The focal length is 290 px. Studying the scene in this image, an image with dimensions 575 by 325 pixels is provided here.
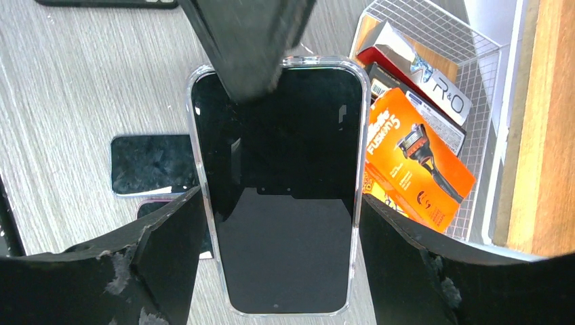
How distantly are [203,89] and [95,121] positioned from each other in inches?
10.85

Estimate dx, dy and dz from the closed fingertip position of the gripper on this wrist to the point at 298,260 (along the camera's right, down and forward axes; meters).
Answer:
(0.008, 0.036, 0.009)

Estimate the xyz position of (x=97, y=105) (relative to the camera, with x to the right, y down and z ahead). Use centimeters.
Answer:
(-21.4, -6.5, 32.6)

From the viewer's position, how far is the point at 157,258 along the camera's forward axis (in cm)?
8.8

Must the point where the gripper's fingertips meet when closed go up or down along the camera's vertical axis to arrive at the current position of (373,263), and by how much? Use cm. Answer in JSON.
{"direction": "down", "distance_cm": 2.4}

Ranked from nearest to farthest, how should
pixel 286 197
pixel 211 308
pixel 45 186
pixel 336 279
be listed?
1. pixel 286 197
2. pixel 336 279
3. pixel 45 186
4. pixel 211 308

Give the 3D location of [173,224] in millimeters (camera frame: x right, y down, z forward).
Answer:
(-40, 21, 101)

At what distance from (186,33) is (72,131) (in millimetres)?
173

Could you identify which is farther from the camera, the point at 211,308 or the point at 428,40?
the point at 428,40

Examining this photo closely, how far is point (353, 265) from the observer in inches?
6.31

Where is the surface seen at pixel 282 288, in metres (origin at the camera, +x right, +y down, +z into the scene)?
(-0.004, 0.072, 0.168)

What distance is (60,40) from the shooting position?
31.7 centimetres

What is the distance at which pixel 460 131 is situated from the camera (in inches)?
16.91

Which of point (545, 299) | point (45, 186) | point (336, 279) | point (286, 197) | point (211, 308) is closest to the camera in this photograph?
point (545, 299)

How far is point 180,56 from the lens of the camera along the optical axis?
35.7 centimetres

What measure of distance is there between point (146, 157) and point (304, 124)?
270mm

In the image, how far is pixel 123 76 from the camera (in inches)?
13.20

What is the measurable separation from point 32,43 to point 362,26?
409mm

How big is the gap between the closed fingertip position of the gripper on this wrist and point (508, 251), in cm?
13.9

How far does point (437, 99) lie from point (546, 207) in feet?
0.875

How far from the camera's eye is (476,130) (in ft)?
1.404

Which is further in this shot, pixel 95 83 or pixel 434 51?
pixel 434 51

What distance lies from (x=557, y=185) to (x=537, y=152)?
0.091 feet

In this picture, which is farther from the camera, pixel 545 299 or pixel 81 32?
pixel 81 32

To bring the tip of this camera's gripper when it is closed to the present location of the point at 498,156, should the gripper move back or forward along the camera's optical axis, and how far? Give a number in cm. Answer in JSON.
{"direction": "forward", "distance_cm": 3.5}

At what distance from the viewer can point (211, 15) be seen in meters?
0.080

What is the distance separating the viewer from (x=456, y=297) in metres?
0.061
